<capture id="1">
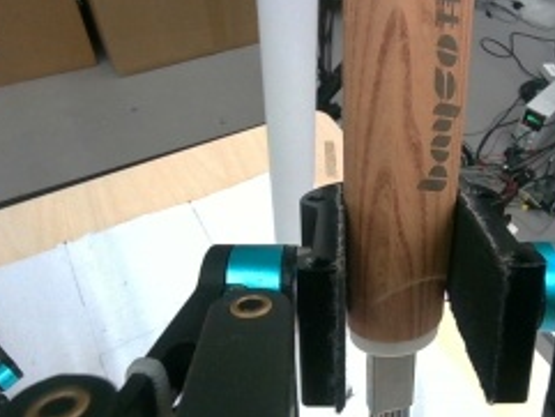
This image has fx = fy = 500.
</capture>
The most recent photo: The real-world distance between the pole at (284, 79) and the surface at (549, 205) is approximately 1.382 meters.
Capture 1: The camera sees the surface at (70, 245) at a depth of 0.524 meters.
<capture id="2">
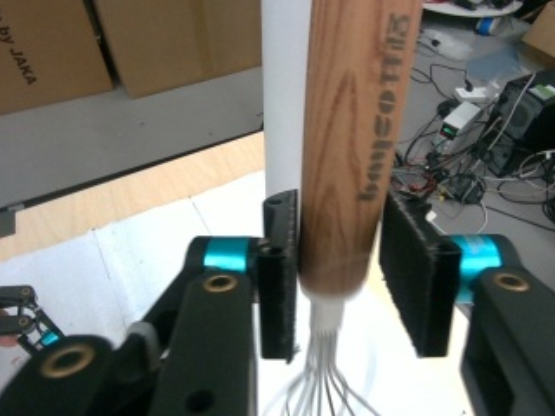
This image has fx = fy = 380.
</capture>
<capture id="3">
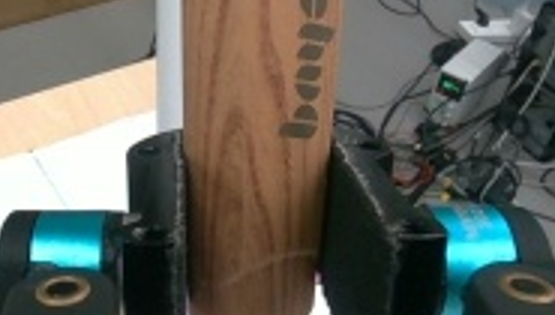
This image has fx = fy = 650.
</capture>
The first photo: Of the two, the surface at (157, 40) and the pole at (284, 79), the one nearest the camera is the pole at (284, 79).
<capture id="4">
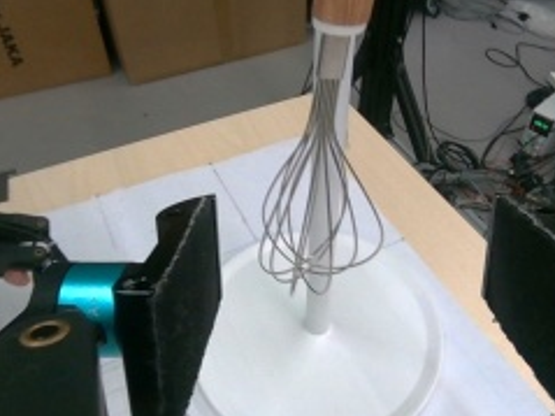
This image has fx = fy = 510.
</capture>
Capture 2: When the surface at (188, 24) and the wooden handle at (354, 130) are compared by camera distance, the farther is the surface at (188, 24).
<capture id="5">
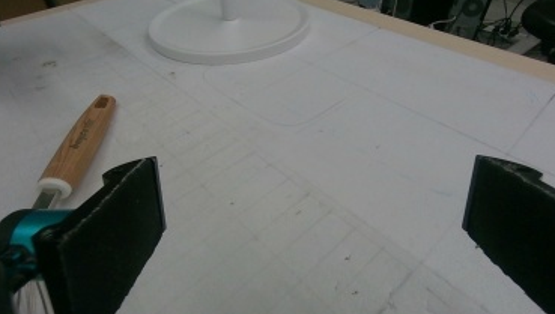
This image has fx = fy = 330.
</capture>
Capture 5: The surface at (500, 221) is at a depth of 0.078 meters.
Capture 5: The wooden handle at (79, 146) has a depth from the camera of 0.235 meters.
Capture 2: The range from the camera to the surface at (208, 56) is 1.789 meters.
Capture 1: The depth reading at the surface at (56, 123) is 1.682 meters.
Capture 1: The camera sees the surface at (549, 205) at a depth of 1.324 meters.
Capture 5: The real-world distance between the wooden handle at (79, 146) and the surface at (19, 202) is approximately 0.054 meters.
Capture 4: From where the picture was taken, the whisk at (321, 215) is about 0.252 meters away.
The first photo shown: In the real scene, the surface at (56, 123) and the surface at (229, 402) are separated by 1.790 meters, point to point.
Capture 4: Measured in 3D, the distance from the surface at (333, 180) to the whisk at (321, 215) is 0.028 meters.
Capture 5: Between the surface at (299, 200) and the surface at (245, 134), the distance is 0.081 meters.
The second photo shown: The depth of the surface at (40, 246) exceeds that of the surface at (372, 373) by 0.125 meters.
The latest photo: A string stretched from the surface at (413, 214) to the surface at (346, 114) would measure 0.108 meters.
